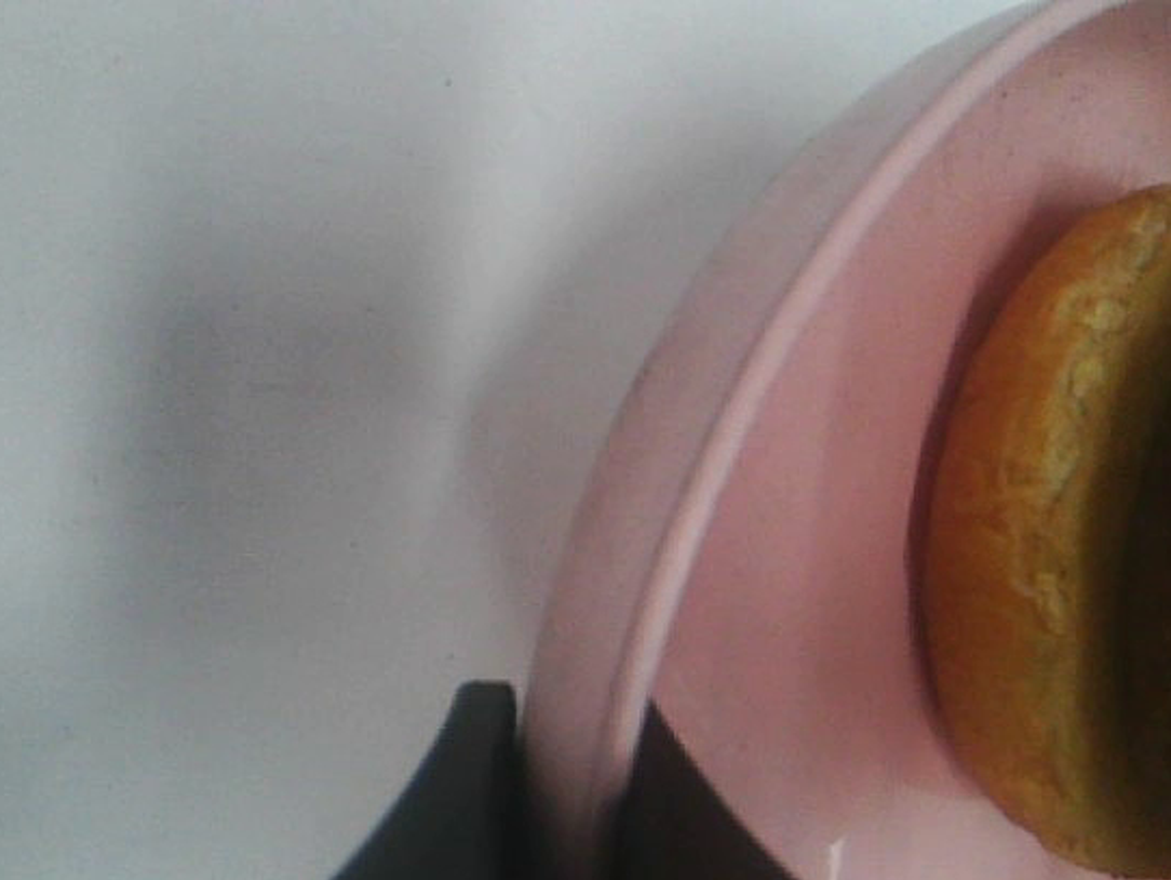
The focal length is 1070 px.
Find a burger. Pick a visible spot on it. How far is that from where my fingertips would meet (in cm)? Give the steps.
Where the fingertips would meet: at (543, 757), depth ≈ 12.0 cm
Burger: at (1079, 541), depth ≈ 13.7 cm
Forward = object depth − fingertip depth = 13.7 − 12.0 = 1.7 cm
Right of the fingertips ≈ 6.8 cm
Down from the fingertips ≈ -2.3 cm
Distance = √(forward² + right² + down²) = √(1.7² + 6.8² + (-2.3)²) = 7.4 cm
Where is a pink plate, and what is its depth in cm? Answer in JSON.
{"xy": [757, 563], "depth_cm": 13.2}
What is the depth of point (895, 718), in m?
0.152
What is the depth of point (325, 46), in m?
0.163
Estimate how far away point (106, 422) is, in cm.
15.1
